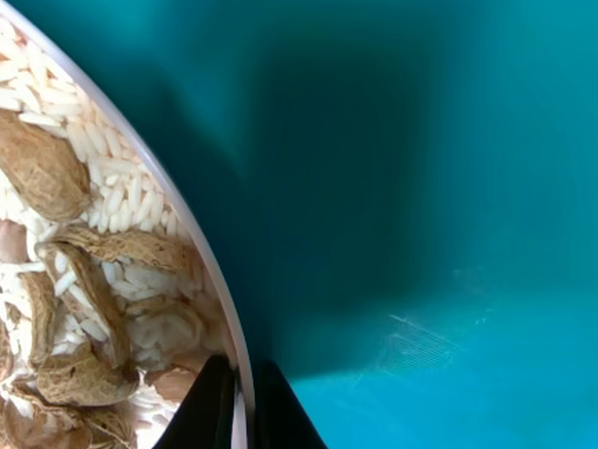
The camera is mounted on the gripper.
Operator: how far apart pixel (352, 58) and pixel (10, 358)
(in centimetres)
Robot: 9.1
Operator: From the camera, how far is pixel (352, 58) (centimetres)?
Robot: 7.3
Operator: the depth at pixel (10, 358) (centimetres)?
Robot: 8.9
